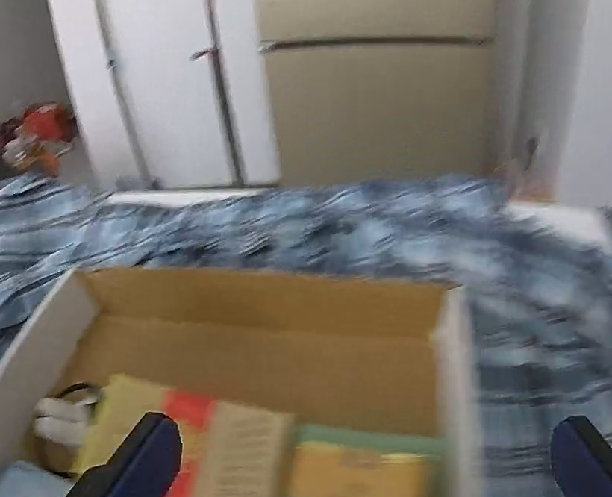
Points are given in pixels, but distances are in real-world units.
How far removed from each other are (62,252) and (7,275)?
55 millimetres

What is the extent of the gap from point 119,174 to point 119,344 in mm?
1723

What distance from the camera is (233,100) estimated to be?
1567 millimetres

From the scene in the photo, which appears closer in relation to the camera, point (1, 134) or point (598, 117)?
point (598, 117)

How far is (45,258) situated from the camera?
35.9 cm

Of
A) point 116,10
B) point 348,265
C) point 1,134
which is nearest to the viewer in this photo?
point 348,265

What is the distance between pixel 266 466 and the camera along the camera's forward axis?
0.540ft

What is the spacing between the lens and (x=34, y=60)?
265.0 cm

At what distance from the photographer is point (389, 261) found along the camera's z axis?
30.7 cm

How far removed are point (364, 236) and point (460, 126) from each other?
0.815 meters

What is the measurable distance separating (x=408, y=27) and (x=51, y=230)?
0.824m

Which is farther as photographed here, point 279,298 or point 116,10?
point 116,10

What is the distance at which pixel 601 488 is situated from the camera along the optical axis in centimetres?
6.9

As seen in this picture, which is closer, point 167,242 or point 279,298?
point 279,298

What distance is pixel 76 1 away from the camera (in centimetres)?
135.8

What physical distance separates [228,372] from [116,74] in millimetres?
1630

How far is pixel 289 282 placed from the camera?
24.8 cm

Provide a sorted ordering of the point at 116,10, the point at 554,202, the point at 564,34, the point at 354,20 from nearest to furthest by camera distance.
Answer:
the point at 354,20, the point at 564,34, the point at 554,202, the point at 116,10

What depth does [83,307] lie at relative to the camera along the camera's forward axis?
0.278 m

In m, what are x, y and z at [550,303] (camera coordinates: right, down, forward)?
(0.146, 0.031, 0.245)

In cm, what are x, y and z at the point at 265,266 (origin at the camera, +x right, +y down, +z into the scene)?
(-2.8, 1.2, 31.8)

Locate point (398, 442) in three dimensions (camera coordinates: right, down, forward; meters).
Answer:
(0.041, 0.089, 0.193)

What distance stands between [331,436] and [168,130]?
5.448 ft
